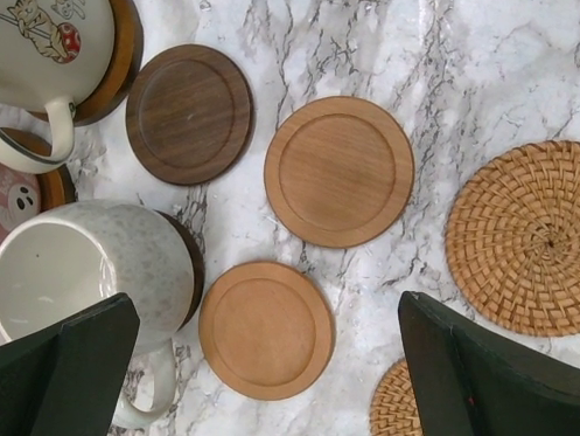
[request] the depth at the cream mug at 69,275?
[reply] Around 28.2 centimetres
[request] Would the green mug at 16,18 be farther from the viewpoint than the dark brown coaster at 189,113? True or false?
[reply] False
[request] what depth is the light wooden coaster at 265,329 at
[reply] Around 28.8 centimetres
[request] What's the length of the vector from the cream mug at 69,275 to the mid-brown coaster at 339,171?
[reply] Around 17.9 centimetres
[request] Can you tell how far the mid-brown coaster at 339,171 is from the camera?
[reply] Around 27.6 centimetres
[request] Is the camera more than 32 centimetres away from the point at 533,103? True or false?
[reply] False
